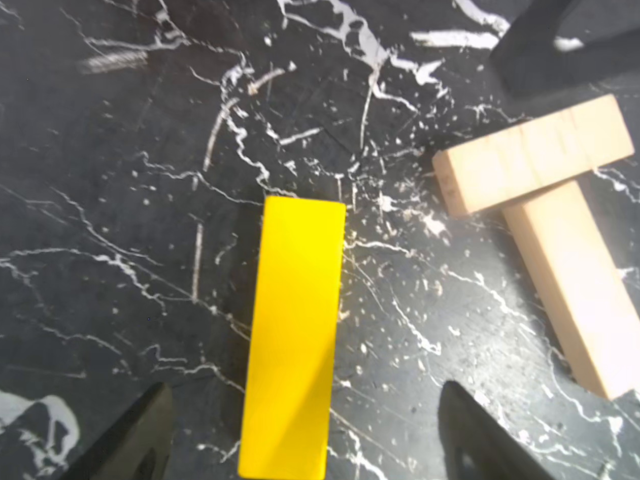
Compute the lateral displacement of the stem located at (581, 284) from the center of the fingertips. Report lengths in millimetres. Reply in plain English.
=> Measured left/right from the fingertips, the stem located at (581, 284) sits 104 millimetres to the right.
How far does the arm still need to advance before the fingertips are even with the stem located at (581, 284) in millimetres? Reply in plain English.
=> The approach depth from the fingertips to the stem located at (581, 284) is about 41 millimetres.
